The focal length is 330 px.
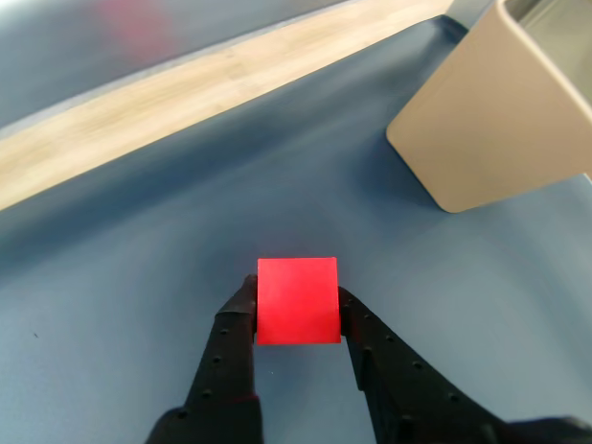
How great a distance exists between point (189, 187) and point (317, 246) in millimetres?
86

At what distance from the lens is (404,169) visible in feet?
0.776

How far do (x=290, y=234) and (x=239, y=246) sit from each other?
0.106 feet

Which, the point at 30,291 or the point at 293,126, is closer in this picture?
the point at 30,291

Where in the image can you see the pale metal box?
[500,105]

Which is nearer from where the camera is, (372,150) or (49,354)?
(49,354)

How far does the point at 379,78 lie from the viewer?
0.258 meters

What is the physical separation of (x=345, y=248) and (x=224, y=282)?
7.6 cm

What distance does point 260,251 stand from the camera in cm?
19.7

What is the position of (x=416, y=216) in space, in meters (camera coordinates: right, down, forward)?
(0.082, -0.004, 0.227)

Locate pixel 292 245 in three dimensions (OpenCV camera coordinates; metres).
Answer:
(-0.002, 0.015, 0.203)

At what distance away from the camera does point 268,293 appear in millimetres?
132

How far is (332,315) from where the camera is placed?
13.1 centimetres

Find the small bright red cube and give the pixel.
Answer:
(296, 301)

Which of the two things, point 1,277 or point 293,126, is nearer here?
point 1,277

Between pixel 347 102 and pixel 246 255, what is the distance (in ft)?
0.446

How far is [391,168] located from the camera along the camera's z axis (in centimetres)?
23.5

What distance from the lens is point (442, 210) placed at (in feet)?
0.761

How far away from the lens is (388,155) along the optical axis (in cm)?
23.8
